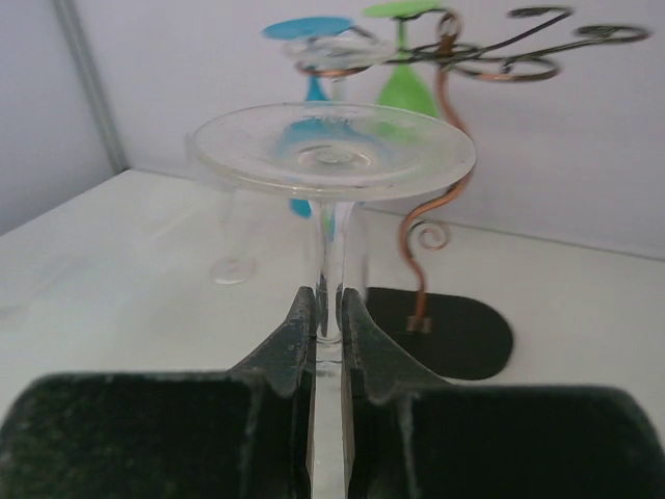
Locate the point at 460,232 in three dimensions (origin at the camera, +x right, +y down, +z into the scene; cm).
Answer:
(21.1, -2.9, 68.5)

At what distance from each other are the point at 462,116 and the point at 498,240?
208mm

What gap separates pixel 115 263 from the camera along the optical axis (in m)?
0.63

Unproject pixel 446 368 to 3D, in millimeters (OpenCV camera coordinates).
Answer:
(120, 130, 442)

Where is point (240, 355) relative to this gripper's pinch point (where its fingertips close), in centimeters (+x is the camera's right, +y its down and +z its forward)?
(-11.1, 10.8, 32.9)

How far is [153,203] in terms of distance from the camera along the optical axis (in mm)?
791

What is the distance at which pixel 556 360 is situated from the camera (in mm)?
463

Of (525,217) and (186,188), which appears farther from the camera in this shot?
(186,188)

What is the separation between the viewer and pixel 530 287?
569 mm

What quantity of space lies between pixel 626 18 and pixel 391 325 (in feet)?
1.57

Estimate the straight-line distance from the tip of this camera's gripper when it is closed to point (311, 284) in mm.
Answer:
436

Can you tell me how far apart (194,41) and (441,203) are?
1.950ft

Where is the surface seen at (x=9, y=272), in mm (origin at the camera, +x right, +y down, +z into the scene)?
(-500, 36, 616)

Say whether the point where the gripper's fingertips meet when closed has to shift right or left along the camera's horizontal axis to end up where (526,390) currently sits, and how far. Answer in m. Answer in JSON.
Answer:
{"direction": "right", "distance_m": 0.018}

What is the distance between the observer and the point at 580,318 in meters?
0.52

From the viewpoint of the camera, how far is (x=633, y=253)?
64.5 cm

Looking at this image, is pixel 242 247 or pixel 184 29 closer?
pixel 242 247

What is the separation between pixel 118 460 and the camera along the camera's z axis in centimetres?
3.0

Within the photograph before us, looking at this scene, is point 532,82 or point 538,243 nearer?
point 532,82

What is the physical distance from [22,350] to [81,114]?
580 mm

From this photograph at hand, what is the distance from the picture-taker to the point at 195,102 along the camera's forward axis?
804 mm

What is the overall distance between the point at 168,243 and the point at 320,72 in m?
0.52

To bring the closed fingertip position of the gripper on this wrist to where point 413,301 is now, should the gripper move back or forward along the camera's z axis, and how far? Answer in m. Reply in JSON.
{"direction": "forward", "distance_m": 0.373}

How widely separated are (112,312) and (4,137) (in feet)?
1.53

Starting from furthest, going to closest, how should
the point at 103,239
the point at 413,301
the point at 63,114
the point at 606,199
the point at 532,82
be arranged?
the point at 63,114, the point at 103,239, the point at 606,199, the point at 532,82, the point at 413,301

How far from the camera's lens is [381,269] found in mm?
607

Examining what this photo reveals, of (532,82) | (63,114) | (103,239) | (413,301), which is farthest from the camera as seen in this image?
(63,114)
